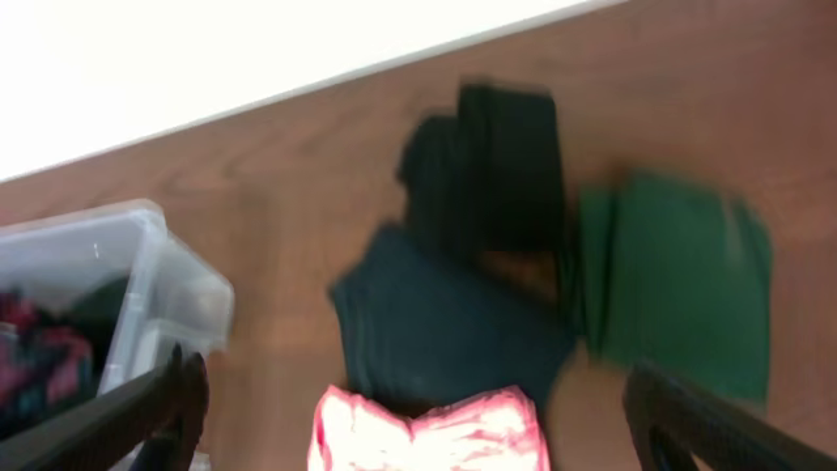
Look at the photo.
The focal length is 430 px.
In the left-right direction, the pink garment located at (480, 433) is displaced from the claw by 45 mm right.
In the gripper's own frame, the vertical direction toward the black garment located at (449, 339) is down.
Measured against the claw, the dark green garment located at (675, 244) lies right.
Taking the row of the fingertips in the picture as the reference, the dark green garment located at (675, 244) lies above it.
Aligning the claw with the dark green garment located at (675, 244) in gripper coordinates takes 184 mm right and 60 mm down.
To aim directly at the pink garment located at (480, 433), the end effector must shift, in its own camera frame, down.
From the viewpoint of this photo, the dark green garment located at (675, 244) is 300 mm away.
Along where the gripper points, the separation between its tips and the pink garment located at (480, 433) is 138 mm.
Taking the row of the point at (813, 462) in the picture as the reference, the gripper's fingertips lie above it.
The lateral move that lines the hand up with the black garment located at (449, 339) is 27 mm right.
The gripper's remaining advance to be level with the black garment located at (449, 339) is 209 mm.
